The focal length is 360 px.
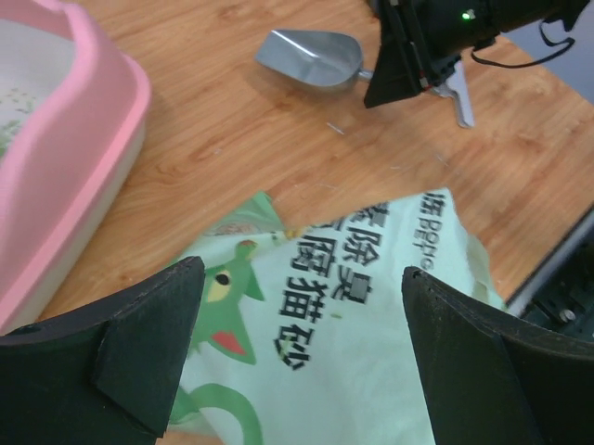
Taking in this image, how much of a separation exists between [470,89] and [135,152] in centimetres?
47.6

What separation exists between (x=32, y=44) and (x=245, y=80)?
243 millimetres

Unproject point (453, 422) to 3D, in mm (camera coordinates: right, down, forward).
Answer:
(40, 53, 96)

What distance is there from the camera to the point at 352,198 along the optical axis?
43.8 centimetres

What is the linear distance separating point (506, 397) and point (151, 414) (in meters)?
0.092

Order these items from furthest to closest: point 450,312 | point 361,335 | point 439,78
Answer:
point 439,78, point 361,335, point 450,312

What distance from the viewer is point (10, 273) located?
0.877 ft

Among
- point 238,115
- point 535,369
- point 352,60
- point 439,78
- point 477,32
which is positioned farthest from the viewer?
point 238,115

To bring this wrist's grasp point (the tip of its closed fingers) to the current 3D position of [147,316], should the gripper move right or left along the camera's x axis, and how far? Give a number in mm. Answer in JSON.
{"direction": "left", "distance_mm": 42}

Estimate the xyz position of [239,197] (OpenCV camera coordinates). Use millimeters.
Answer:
(-73, -33, 421)

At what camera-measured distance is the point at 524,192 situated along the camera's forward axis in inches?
18.69

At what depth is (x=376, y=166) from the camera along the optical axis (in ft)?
1.516

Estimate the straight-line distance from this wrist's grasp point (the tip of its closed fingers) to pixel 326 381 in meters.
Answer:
0.094

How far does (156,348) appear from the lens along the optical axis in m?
0.105

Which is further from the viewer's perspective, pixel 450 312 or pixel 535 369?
pixel 450 312

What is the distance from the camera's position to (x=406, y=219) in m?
0.236

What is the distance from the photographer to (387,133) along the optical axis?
487 mm

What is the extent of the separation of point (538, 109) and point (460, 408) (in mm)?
594

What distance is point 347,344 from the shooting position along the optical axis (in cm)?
22.0

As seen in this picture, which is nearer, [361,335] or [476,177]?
[361,335]

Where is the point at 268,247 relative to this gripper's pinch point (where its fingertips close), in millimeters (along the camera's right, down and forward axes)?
(-26, -1, 131)

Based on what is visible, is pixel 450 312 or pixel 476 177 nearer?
pixel 450 312

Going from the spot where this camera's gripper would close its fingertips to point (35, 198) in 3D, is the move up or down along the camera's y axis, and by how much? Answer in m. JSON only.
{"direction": "up", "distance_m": 0.039}

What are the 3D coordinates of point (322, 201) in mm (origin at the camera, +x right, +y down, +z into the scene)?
(23, -29, 432)

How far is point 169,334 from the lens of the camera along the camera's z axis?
0.376 feet

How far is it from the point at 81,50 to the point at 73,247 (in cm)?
16.9

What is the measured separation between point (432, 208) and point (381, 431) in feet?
0.439
